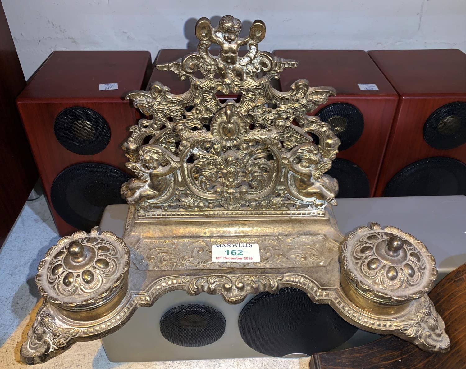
| the black speaker cone near (x=291, y=325) long side | 0.097 m. |
| range to the brass desk organiser | 0.506 m. |
| object width the brass desk organiser | 0.283 m. |
| farther from lens, the domed inkwell lid near (x=387, y=265) or the speaker cabinet near (x=230, y=328) | The speaker cabinet. |
